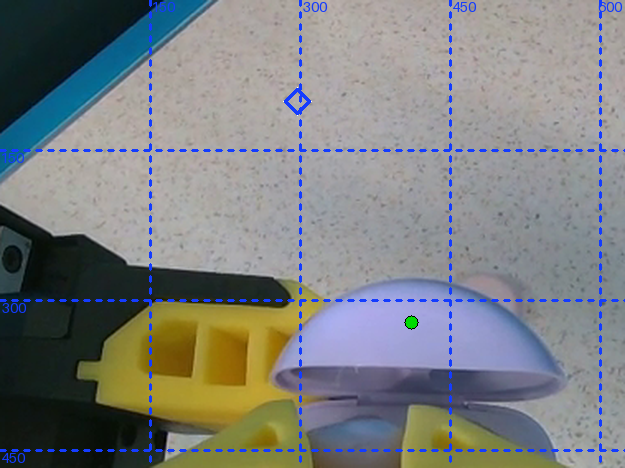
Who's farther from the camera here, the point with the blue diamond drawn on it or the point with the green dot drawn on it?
point with the blue diamond drawn on it

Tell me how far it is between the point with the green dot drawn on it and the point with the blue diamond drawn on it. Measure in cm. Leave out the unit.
51.0

